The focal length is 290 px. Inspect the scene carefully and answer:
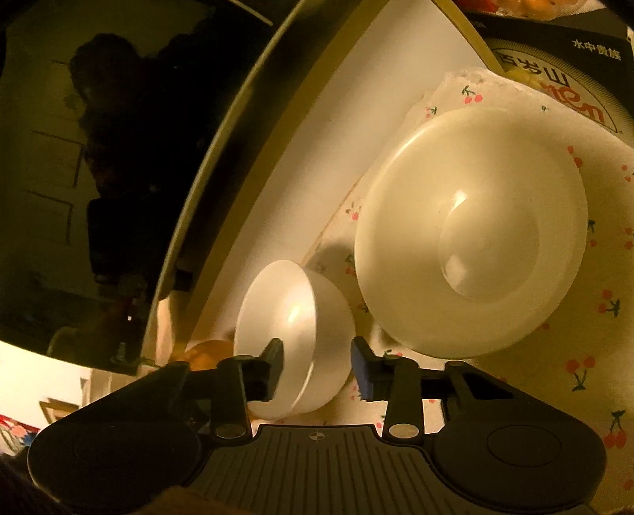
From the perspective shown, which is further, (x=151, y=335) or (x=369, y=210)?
(x=151, y=335)

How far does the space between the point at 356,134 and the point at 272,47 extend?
0.359 ft

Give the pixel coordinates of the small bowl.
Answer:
(293,321)

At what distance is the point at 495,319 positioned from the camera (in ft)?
0.328

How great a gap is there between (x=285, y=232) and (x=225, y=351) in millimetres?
122

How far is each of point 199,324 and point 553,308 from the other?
0.305m

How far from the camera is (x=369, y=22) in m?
0.155

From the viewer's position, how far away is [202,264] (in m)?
0.254

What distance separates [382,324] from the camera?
0.127 metres

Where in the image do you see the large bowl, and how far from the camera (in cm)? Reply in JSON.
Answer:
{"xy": [472, 234], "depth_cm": 14.1}

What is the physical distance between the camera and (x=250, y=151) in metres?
0.203

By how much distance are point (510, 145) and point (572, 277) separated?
2.52 inches

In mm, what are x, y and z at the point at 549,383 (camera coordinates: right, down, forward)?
(99, 47, 91)

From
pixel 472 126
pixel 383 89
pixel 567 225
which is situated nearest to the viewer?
pixel 567 225

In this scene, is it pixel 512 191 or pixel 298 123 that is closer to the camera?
pixel 512 191

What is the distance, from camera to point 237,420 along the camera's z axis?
6.0cm

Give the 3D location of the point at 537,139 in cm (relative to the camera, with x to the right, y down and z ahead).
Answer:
(8.4, -5.1, 8.2)

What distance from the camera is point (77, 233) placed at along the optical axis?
142mm

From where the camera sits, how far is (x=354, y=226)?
0.726 ft
